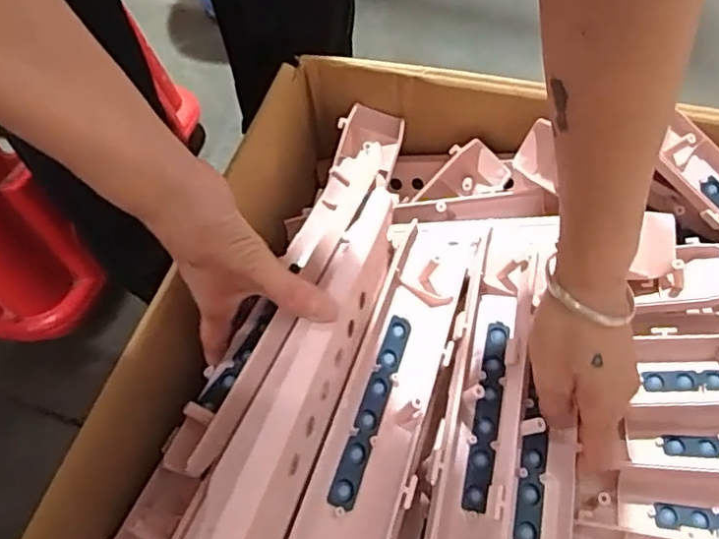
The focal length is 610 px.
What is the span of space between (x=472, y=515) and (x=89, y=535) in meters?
0.225

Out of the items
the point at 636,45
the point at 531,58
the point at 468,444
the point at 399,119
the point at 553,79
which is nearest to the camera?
the point at 636,45

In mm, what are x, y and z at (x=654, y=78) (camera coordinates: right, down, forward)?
(134, -87, 255)

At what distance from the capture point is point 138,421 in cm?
41.4

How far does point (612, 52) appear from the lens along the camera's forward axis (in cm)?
25.7

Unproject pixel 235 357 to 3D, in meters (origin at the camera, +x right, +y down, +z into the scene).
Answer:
(-0.084, 0.062, 0.451)

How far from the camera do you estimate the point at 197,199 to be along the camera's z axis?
35.0 cm

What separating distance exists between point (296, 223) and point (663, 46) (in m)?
0.329

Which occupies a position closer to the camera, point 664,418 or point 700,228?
point 664,418

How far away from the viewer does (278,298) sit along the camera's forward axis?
1.164ft

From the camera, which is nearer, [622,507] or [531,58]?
[622,507]

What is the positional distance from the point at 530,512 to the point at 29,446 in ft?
1.844

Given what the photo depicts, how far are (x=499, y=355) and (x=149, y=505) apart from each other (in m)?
0.242

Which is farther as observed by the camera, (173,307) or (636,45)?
(173,307)

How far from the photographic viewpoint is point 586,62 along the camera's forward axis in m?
0.265

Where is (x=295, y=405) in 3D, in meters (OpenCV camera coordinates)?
(-0.031, 0.070, 0.325)

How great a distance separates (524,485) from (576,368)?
0.293 feet

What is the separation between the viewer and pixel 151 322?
0.415m

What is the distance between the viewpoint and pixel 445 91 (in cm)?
51.5

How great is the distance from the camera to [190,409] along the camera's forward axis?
40.9 cm

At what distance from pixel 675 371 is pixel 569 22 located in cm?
28.3

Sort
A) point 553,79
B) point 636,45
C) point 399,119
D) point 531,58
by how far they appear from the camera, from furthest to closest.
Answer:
point 531,58 → point 399,119 → point 553,79 → point 636,45

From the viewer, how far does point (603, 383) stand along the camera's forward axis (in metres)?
0.324
